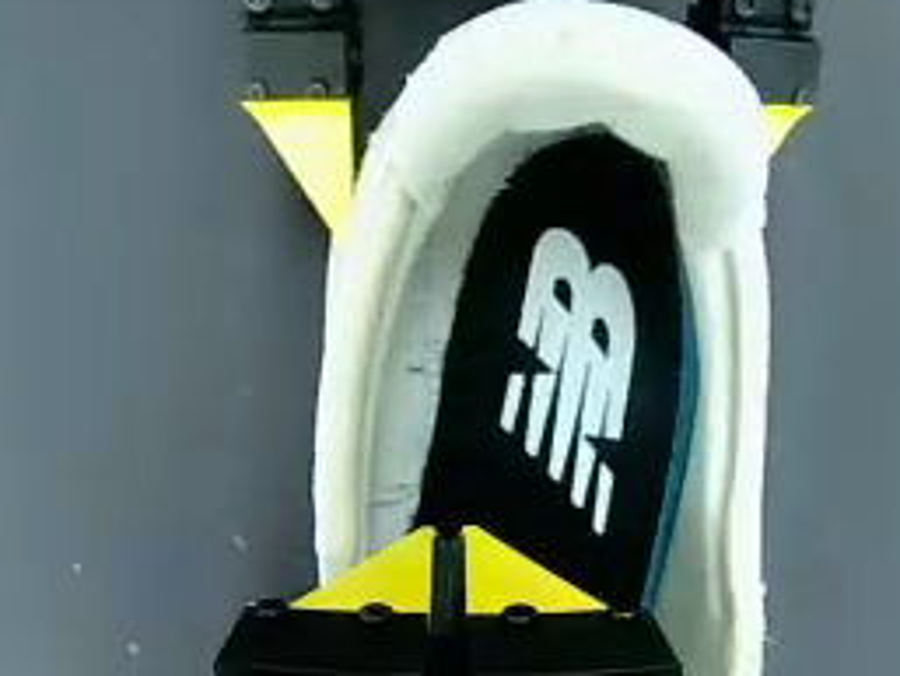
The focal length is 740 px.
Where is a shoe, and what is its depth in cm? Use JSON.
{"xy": [544, 299], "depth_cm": 15.2}
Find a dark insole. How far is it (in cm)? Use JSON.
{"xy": [569, 380], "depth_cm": 15.1}
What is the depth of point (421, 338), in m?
0.152
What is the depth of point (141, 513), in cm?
19.6
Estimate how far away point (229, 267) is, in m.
0.195
